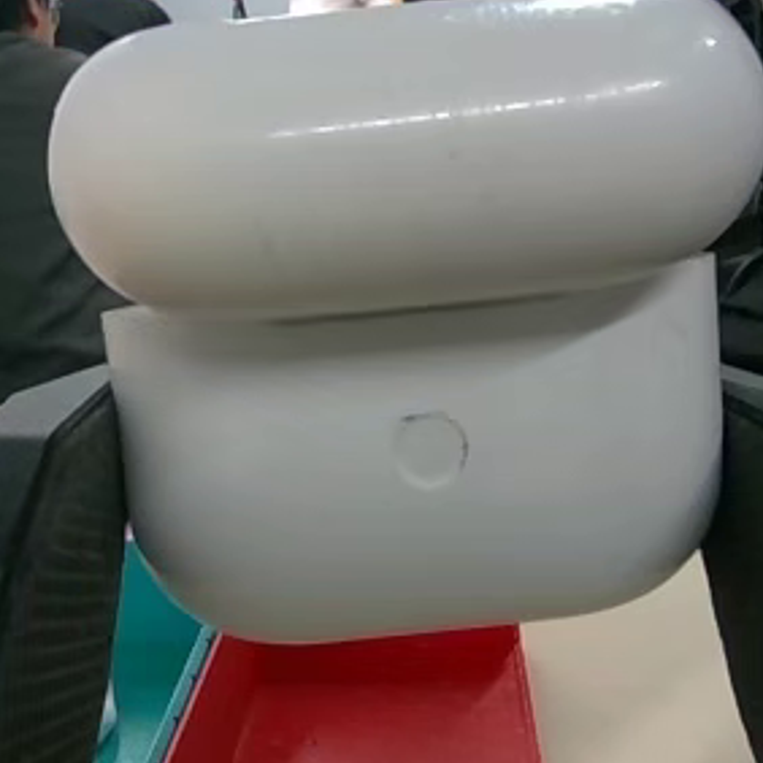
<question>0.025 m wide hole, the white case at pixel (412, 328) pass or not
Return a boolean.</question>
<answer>False</answer>
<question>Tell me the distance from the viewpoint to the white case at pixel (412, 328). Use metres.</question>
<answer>From the lens, the white case at pixel (412, 328) is about 0.085 m away.</answer>
